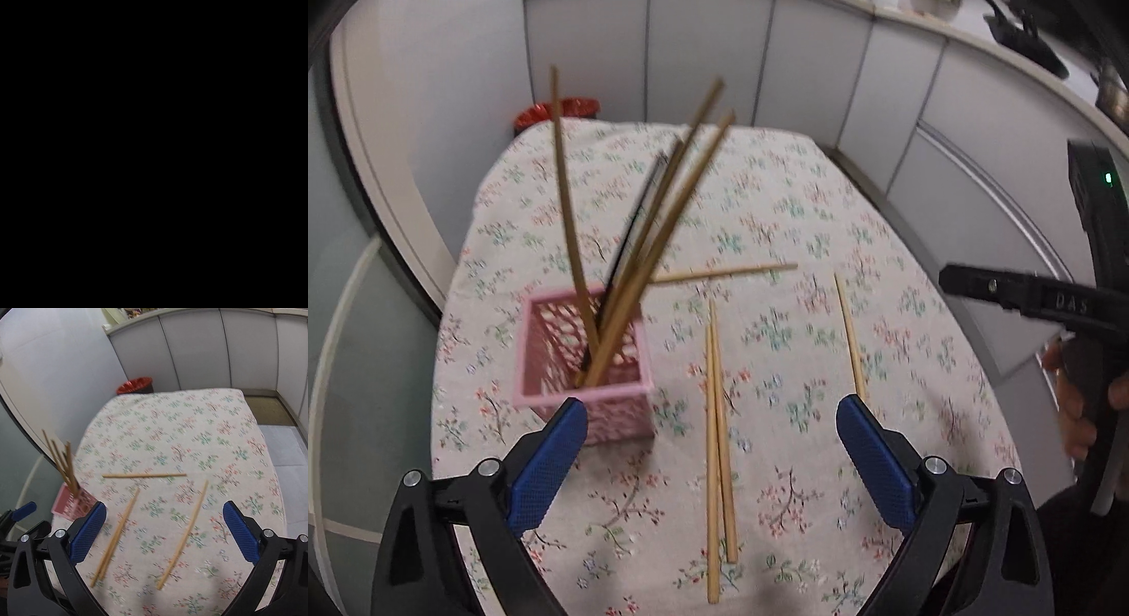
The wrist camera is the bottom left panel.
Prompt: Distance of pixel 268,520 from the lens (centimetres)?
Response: Around 18.5 centimetres.

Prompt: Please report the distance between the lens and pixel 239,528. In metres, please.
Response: Around 0.078 metres.

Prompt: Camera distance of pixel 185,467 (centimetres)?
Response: Around 32.9 centimetres.

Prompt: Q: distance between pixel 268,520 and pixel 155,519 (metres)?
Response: Around 0.218 metres.

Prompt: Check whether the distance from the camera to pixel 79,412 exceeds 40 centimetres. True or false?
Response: True.

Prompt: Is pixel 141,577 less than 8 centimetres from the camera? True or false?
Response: False.

